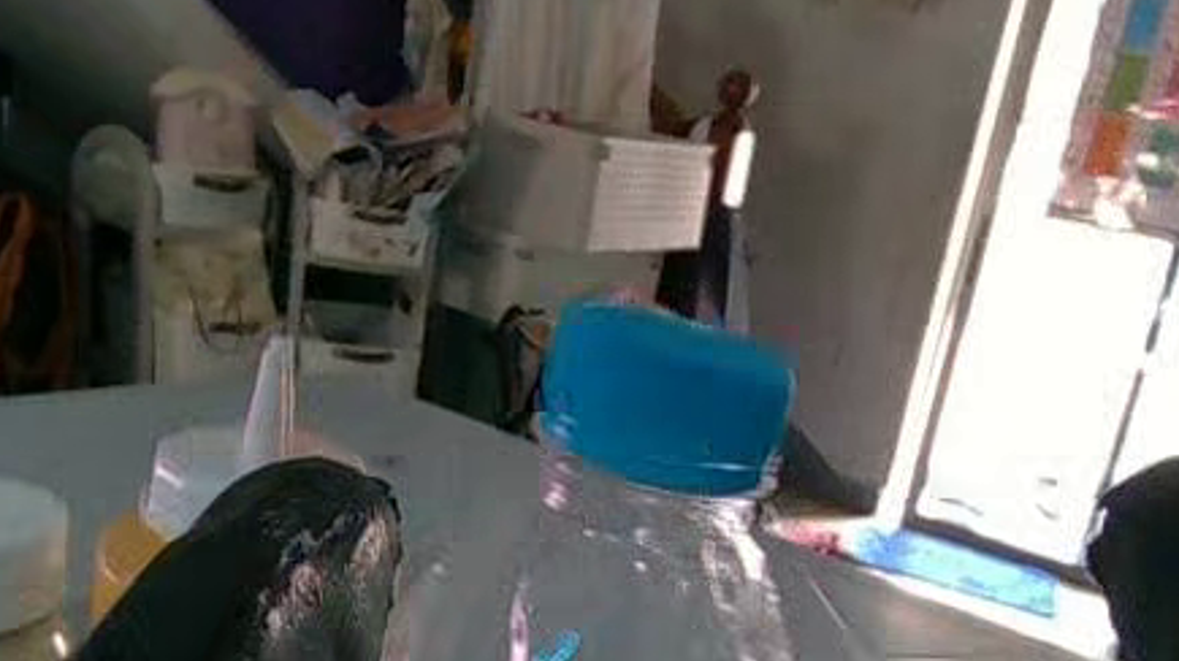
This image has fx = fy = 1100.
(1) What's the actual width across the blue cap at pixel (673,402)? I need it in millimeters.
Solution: Around 21 mm across.
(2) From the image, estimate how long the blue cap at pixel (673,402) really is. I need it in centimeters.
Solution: Approximately 3.0 cm.
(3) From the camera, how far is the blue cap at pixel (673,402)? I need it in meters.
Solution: It's 0.129 m away.
